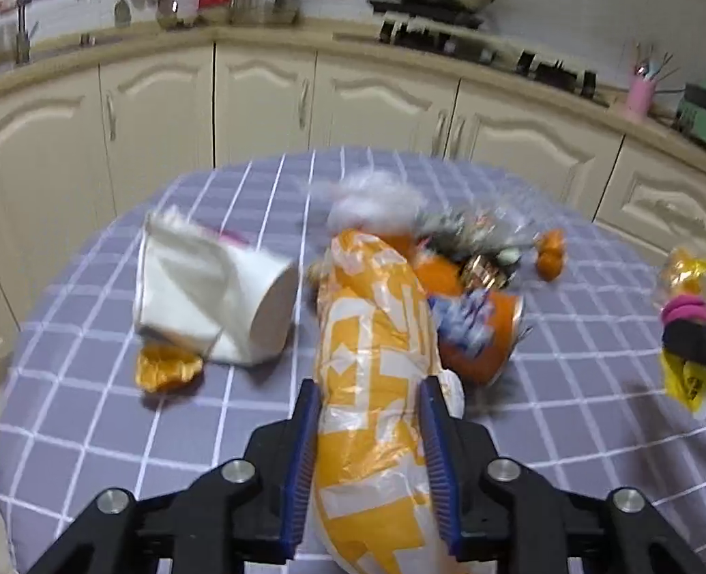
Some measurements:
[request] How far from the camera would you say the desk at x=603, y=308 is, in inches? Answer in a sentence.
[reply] The camera sees the desk at x=603, y=308 at a depth of 11.6 inches.
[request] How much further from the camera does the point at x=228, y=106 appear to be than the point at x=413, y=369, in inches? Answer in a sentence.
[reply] The depth of the point at x=228, y=106 exceeds that of the point at x=413, y=369 by 43.8 inches.
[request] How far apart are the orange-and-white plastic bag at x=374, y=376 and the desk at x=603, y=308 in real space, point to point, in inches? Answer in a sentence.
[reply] The vector from the orange-and-white plastic bag at x=374, y=376 to the desk at x=603, y=308 has a length of 10.4 inches.
